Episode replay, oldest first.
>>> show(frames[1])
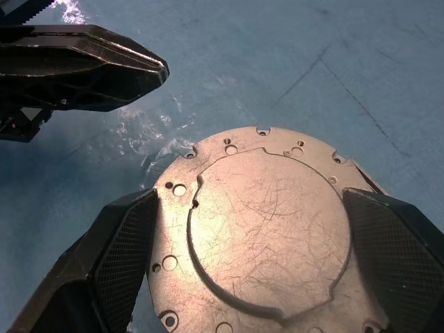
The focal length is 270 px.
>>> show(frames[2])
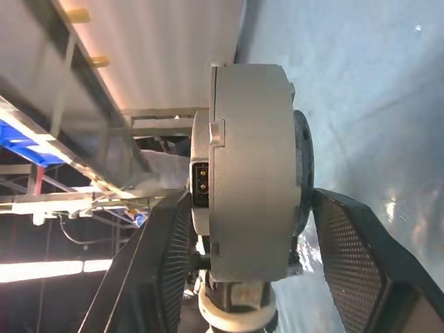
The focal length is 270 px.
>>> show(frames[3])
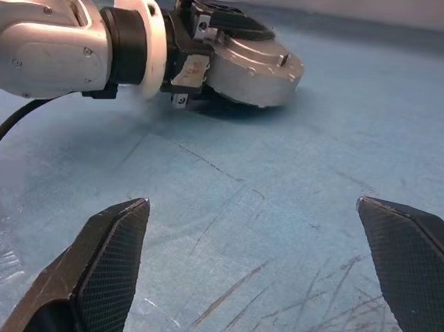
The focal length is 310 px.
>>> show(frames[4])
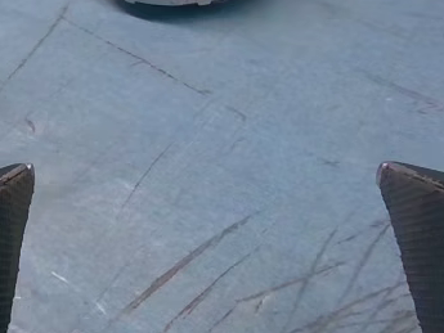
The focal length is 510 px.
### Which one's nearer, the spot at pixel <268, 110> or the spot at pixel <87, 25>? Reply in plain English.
Of the spot at pixel <268, 110> and the spot at pixel <87, 25>, the shallower in depth is the spot at pixel <268, 110>.

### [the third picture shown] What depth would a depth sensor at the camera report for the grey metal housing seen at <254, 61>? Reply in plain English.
The depth of the grey metal housing seen at <254, 61> is 241mm.

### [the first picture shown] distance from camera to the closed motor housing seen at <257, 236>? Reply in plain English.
The range from the camera to the closed motor housing seen at <257, 236> is 90mm.

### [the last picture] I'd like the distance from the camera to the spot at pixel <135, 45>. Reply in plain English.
From where the picture was taken, the spot at pixel <135, 45> is about 238mm away.

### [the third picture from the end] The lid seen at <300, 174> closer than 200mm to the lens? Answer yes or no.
yes

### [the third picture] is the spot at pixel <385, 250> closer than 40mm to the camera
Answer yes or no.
no

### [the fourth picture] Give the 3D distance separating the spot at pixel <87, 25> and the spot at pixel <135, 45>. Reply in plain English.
A string stretched from the spot at pixel <87, 25> to the spot at pixel <135, 45> would measure 35mm.

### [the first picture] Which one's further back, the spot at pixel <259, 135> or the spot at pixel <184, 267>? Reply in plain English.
Between the spot at pixel <259, 135> and the spot at pixel <184, 267>, the one lying at greater depth is the spot at pixel <259, 135>.

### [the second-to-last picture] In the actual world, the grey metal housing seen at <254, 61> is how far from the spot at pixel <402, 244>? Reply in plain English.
The grey metal housing seen at <254, 61> and the spot at pixel <402, 244> sit about 192mm from each other.

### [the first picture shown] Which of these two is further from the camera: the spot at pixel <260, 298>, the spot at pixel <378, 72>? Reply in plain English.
Comparing how far the spot at pixel <260, 298> and the spot at pixel <378, 72> are from the camera, the farther is the spot at pixel <378, 72>.

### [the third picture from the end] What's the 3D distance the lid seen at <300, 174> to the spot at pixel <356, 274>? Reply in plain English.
The spot at pixel <356, 274> lies at a distance from the lid seen at <300, 174> of about 32mm.

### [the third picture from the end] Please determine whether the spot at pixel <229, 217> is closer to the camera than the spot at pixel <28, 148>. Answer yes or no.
yes

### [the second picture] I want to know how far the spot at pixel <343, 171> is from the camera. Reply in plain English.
Measured from the camera, the spot at pixel <343, 171> is 219mm away.

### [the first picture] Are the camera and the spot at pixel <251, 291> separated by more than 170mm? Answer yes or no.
no

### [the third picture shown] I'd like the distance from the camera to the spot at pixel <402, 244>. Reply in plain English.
The depth of the spot at pixel <402, 244> is 79mm.

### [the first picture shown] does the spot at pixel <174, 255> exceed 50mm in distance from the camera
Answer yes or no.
yes

